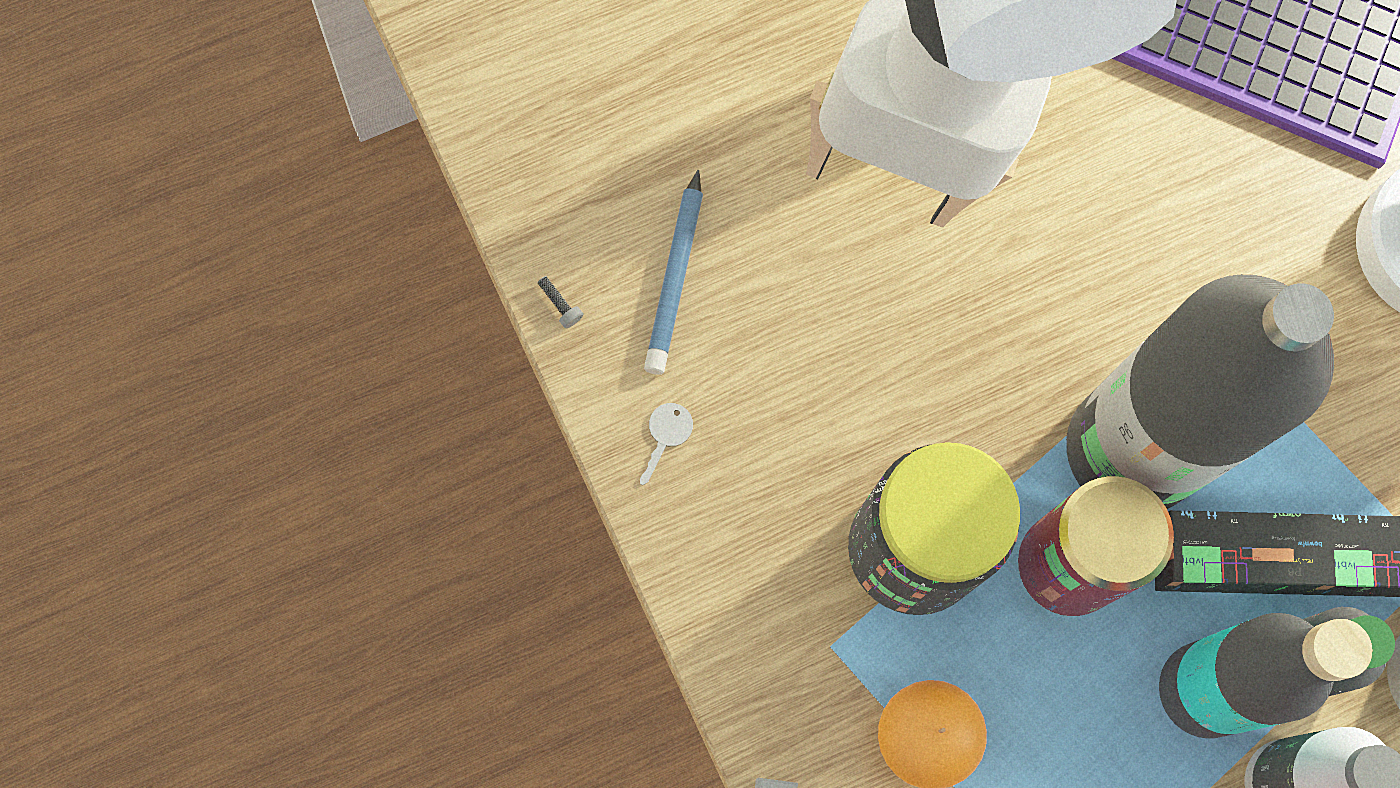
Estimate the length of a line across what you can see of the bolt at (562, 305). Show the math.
True span ≈ 3.7 cm
Endpoints: (541, 279), (575, 322)
Span in pixels = √((575 - 541)² + (322 - 279)²) = 55 px
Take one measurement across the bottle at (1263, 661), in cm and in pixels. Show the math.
True span ≈ 5.8 cm
Endpoints: (1253, 619), (1278, 724)
Span in pixels = √((1278 - 1253)² + (724 - 619)²) = 108 px
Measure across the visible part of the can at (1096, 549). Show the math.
True span ≈ 6.3 cm
Endpoints: (1063, 500), (1126, 594)
Span in pixels = √((1126 - 1063)² + (594 - 500)²) = 113 px
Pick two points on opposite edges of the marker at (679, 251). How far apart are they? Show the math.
True span ≈ 13.9 cm
Endpoints: (653, 373), (697, 170)
Span in pixels = √((697 - 653)² + (373 - 170)²) = 208 px
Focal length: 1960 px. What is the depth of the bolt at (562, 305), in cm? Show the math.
Depth = focal length × true span / span in pixels = 1960 × 3.7 / 55 = 131.9 cm
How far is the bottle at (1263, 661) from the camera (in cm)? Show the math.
Depth = focal length × true span / span in pixels = 1960 × 5.8 / 108 = 105.3 cm
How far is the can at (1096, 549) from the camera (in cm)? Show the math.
Depth = focal length × true span / span in pixels = 1960 × 6.3 / 113 = 109.3 cm
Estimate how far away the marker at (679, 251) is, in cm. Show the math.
Depth = focal length × true span / span in pixels = 1960 × 13.9 / 208 = 131.0 cm
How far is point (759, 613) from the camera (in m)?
1.22
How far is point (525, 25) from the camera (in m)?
1.30
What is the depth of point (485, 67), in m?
1.29
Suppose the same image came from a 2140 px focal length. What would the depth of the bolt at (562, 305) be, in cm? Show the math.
Depth = focal length × true span / span in pixels = 2140 × 3.7 / 55 = 144.0 cm
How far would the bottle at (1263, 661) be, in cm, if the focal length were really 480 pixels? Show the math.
Depth = focal length × true span / span in pixels = 480 × 5.8 / 108 = 25.8 cm
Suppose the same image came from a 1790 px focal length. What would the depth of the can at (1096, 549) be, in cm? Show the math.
Depth = focal length × true span / span in pixels = 1790 × 6.3 / 113 = 99.8 cm
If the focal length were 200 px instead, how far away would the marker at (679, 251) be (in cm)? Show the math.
Depth = focal length × true span / span in pixels = 200 × 13.9 / 208 = 13.4 cm
